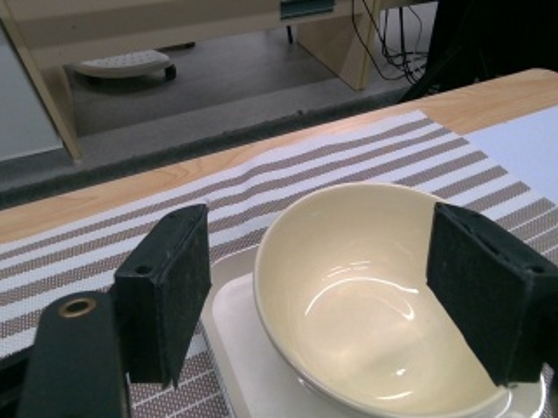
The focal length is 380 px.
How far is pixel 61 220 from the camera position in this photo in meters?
0.30

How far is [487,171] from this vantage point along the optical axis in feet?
1.05

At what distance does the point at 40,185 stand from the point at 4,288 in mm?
1111

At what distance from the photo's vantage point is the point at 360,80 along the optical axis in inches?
63.15

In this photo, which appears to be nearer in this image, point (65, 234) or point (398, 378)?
point (398, 378)

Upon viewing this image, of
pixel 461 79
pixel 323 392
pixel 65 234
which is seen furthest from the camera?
pixel 461 79

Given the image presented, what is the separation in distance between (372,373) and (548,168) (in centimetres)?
25.5

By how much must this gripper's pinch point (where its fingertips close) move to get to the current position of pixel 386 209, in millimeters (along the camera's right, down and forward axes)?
(50, -7, 98)

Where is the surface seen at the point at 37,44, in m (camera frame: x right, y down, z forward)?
(-0.667, -0.455, 1.041)

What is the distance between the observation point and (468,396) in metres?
0.16

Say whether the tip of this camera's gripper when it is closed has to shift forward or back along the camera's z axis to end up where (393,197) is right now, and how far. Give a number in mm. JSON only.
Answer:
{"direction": "forward", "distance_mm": 96}

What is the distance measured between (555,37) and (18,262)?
1.37m

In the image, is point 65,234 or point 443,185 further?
point 443,185

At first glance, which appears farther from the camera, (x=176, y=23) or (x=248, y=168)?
(x=176, y=23)

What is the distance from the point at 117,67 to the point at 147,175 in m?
1.41

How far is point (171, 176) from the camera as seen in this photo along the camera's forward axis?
338 mm

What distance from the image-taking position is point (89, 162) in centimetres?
127.5

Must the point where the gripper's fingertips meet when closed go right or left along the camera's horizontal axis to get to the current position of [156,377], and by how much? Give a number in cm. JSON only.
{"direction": "left", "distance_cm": 3.3}

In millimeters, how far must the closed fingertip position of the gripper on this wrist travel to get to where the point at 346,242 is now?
109

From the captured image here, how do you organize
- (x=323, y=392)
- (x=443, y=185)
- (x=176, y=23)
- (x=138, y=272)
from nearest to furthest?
(x=138, y=272)
(x=323, y=392)
(x=443, y=185)
(x=176, y=23)

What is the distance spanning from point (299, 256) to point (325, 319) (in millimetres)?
48

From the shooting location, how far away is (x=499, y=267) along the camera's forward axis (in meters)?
0.07

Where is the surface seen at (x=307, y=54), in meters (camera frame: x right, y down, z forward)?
(0.142, -0.757, 1.851)

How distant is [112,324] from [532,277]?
0.07 meters

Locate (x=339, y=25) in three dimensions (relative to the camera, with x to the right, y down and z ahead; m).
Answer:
(0.252, -0.771, 1.577)

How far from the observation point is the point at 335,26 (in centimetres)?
160.4

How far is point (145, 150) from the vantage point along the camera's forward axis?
1324mm
